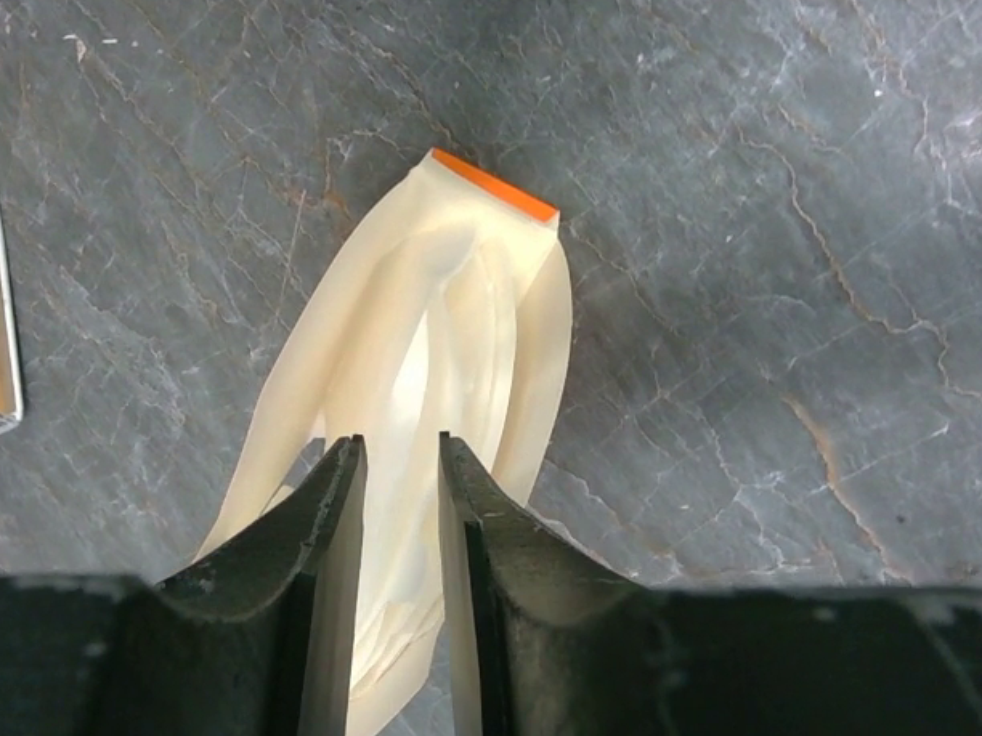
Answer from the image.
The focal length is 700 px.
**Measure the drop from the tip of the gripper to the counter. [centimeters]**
10.7 cm

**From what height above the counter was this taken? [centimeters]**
22.3 cm

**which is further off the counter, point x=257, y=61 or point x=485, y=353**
Point x=485, y=353

